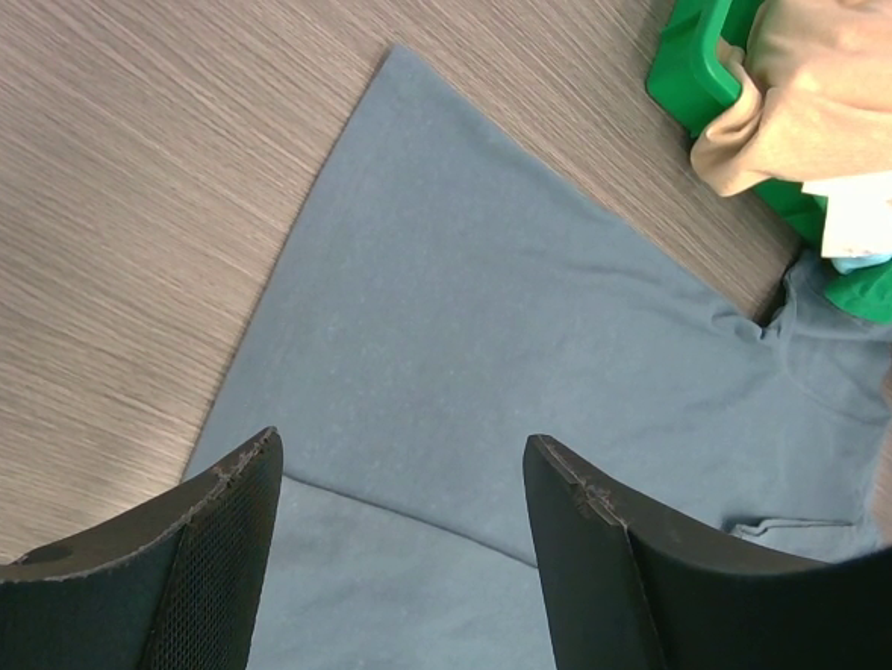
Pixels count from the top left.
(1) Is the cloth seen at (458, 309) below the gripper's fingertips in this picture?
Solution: No.
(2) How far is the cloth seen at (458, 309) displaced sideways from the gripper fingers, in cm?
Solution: 2.8 cm to the right.
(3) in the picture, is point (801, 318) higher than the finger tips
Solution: Yes.
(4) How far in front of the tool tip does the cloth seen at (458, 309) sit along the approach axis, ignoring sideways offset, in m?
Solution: Approximately 0.177 m.
